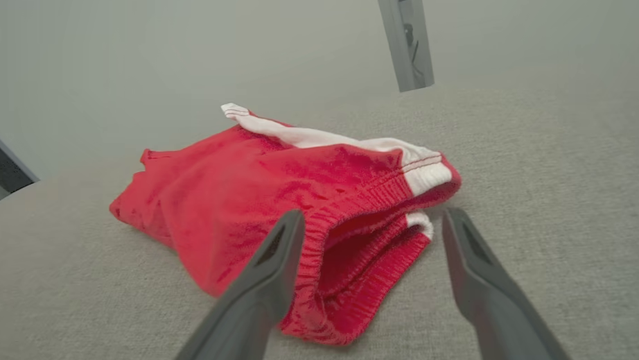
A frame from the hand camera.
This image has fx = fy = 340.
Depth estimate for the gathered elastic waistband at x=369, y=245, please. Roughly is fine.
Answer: Approximately 7 in.
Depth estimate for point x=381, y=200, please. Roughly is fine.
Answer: Approximately 6 in.
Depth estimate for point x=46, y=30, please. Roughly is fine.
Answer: Approximately 29 in.
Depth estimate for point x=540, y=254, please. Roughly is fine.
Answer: Approximately 6 in.
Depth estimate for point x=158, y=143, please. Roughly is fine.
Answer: Approximately 33 in.
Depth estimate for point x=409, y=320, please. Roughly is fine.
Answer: Approximately 6 in.
